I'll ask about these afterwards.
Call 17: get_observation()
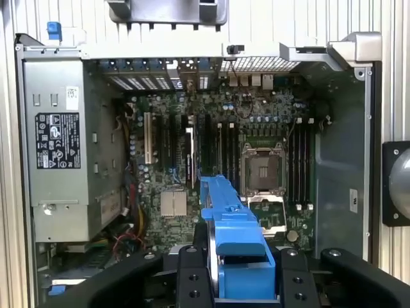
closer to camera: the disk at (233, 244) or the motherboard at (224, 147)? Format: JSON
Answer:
{"value": "disk"}
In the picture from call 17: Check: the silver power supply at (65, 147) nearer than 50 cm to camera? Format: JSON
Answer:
{"value": true}
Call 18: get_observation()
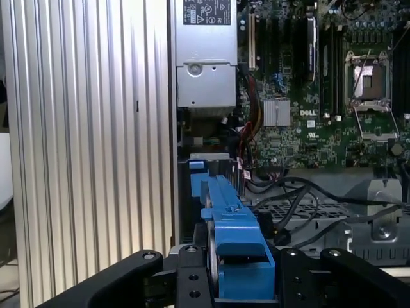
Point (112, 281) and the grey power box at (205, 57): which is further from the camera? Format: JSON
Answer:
{"value": "grey power box at (205, 57)"}
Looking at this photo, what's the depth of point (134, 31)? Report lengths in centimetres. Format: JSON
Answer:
{"value_cm": 44.1}
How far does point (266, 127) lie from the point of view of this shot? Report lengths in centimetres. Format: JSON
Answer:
{"value_cm": 42.5}
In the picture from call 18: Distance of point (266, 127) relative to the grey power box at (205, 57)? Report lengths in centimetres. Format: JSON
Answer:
{"value_cm": 19.3}
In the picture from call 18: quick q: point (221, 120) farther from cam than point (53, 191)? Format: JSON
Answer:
{"value": false}
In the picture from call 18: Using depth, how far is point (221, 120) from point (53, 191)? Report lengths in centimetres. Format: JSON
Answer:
{"value_cm": 32.8}
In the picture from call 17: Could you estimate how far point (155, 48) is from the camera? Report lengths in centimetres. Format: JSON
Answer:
{"value_cm": 28.0}
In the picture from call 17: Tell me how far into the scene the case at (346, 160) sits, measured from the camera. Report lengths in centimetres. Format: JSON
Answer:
{"value_cm": 35.5}
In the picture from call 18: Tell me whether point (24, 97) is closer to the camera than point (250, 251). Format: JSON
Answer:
{"value": false}
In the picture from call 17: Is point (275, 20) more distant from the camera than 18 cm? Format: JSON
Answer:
{"value": true}
